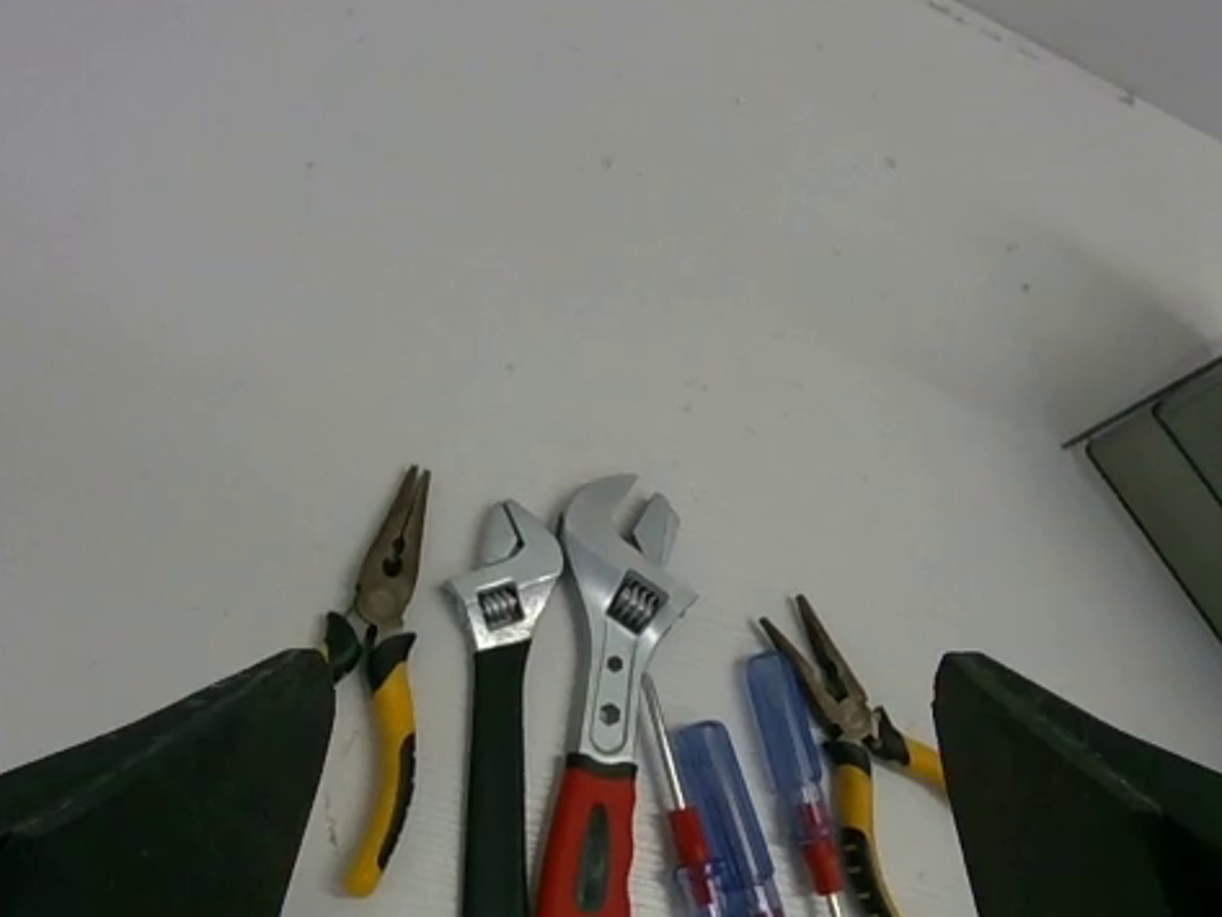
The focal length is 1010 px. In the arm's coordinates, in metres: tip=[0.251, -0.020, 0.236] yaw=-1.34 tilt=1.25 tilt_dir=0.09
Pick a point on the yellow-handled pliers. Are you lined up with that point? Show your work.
Yellow-handled pliers: at (373, 636)
Going straight down, the gripper lands at: (409, 810)
Gap right in the picture ≈ -0.017 m
Gap up in the picture ≈ 0.063 m
Picture right, in the arm's axes = (cos(yaw), sin(yaw)) = (cos(-1.34), sin(-1.34)) = (0.229, -0.973)
Picture up, in the arm's axes = (-sin(yaw), cos(yaw)) = (0.973, 0.229)
Move = gap right * picture right + gap up * picture up = -0.017 * (0.229, -0.973) + 0.063 * (0.973, 0.229) = (0.057, 0.031) m
Goal = tip + move = (0.251, -0.020) + (0.057, 0.031) = (0.308, 0.011) m
Length of the move = sqrt(0.057^2 + 0.031^2) = 0.065 m
Lined up (within 0.02 m)? 0.065 >= 0.02, so no
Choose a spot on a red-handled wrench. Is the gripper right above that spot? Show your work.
Red-handled wrench: at (631, 597)
Going straight down, the gripper lands at: (409, 810)
Gap right in the picture ≈ 0.083 m
Gap up in the picture ≈ 0.088 m
Picture right, in the arm's axes = (cos(yaw), sin(yaw)) = (cos(-1.34), sin(-1.34)) = (0.229, -0.973)
Picture up, in the arm's axes = (-sin(yaw), cos(yaw)) = (0.973, 0.229)
Move = gap right * picture right + gap up * picture up = 0.083 * (0.229, -0.973) + 0.088 * (0.973, 0.229) = (0.105, -0.061) m
Goal = tip + move = (0.251, -0.020) + (0.105, -0.061) = (0.356, -0.081) m
Length of the move = sqrt(0.105^2 + (-0.061)^2) = 0.121 m
Lined up (within 0.02 m)? 0.121 >= 0.02, so no
